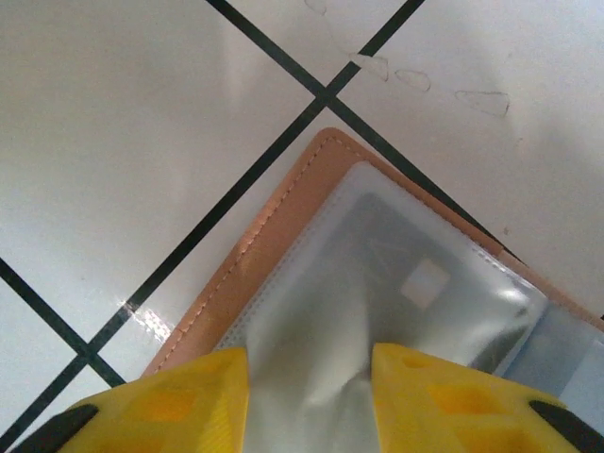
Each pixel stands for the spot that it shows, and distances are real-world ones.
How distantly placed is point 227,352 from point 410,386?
0.04m

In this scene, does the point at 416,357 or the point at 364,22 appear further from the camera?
the point at 364,22

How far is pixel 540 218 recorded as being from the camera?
0.338ft

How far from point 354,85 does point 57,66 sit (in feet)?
0.29

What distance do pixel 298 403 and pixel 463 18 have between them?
0.383 feet

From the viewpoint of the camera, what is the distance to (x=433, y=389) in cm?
6.9

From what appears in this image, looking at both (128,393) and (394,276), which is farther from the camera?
(394,276)

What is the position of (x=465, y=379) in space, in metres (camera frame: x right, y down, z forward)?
(0.031, 0.029, 0.071)

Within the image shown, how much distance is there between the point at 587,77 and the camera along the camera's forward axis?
10.5cm

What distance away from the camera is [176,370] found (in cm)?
7.8

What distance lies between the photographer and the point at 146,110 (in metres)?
0.11

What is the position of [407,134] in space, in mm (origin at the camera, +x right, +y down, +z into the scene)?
(30, -27, 106)

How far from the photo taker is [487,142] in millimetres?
105

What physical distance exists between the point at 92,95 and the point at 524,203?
0.13m

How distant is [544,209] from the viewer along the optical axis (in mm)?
103

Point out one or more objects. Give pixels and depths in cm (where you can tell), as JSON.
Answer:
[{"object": "clear inner sleeve", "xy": [377, 274]}, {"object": "whitish-silver credit card", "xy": [425, 283], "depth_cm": 9.6}]

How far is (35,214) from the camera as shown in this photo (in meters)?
0.11
